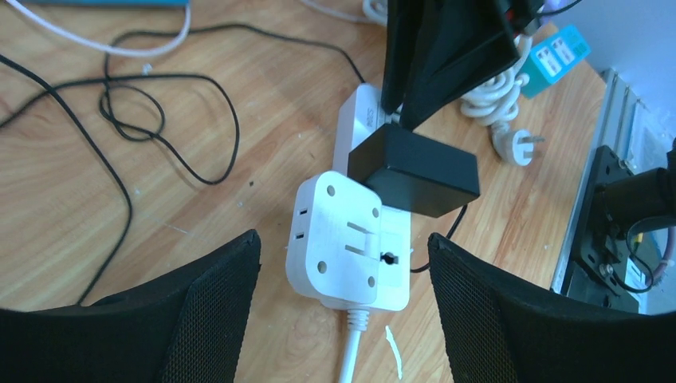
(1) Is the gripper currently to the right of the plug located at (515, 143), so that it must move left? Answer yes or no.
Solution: no
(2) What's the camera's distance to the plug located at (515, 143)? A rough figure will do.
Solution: about 0.32 metres
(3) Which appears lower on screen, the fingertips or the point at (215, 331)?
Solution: the point at (215, 331)
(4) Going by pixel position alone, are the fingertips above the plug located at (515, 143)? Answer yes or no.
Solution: no
